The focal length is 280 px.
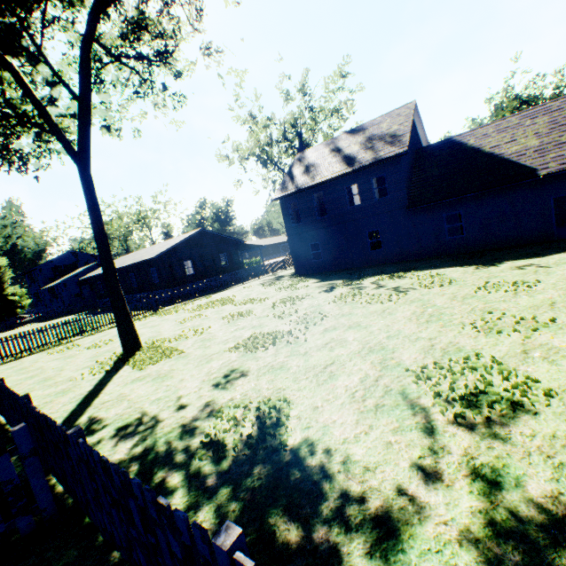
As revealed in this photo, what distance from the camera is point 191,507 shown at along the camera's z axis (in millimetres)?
3319

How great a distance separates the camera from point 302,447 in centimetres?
390

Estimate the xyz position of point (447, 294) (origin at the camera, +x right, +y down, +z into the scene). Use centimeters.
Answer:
(555, 37, 956)

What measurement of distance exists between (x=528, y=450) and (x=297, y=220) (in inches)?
890

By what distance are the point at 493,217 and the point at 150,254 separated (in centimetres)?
2973

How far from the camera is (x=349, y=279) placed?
16.9 meters

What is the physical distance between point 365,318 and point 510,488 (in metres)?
6.30

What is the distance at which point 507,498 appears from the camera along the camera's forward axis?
104 inches

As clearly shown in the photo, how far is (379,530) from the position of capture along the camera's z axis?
262 centimetres

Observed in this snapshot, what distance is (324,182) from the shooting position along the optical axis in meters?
21.4

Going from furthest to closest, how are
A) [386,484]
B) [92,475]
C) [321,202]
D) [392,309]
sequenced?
[321,202] > [392,309] > [386,484] > [92,475]

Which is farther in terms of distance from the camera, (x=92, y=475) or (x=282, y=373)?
(x=282, y=373)

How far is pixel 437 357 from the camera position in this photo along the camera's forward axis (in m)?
5.50

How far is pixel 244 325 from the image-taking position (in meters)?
11.5

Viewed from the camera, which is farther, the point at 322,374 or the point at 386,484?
the point at 322,374

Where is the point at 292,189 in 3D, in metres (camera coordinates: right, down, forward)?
(0.78, -7.83, 23.75)

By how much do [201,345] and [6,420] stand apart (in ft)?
16.5

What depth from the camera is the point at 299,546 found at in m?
2.63

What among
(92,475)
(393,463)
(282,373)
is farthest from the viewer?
(282,373)

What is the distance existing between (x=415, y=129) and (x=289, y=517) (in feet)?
88.8

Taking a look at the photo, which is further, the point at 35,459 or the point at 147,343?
the point at 147,343

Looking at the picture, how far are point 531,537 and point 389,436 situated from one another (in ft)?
5.13

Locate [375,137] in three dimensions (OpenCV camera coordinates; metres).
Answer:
(6.95, -10.94, 21.28)
